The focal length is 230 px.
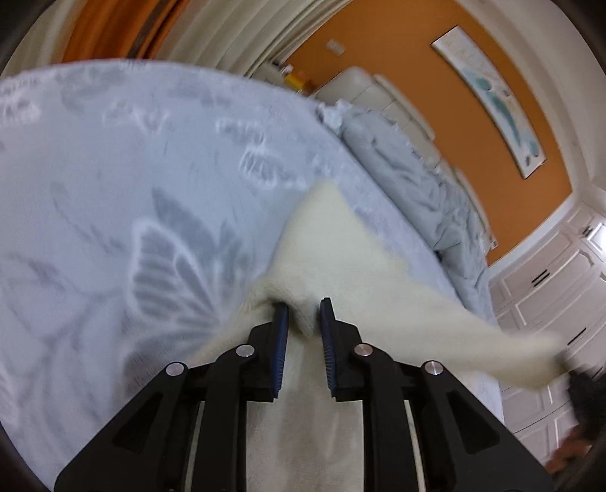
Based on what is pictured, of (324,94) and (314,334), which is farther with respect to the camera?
(324,94)

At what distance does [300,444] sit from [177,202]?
5.95 inches

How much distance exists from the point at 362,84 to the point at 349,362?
167.4 cm

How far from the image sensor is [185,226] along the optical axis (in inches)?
4.72

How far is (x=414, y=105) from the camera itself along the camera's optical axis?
137.0 cm

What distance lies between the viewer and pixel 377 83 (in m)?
1.264

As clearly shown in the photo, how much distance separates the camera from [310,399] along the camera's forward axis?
0.107 m

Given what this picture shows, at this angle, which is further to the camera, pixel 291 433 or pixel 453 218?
pixel 453 218

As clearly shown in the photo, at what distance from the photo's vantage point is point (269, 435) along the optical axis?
0.081 meters

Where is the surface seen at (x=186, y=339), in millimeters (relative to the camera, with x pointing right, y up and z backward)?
(-50, -40, -86)

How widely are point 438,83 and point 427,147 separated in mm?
589

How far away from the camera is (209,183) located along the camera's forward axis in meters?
0.155

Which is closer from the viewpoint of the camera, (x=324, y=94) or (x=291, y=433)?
(x=291, y=433)

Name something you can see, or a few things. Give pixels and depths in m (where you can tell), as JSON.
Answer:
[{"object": "blanket", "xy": [133, 182], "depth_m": 0.106}, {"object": "wall", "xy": [398, 42]}, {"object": "garment", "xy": [322, 242]}]

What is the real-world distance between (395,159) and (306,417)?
3.033 ft

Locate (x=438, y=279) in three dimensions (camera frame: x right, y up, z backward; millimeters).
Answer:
(429, -102, -638)

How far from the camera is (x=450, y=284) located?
0.819m

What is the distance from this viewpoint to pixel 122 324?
2.69 inches
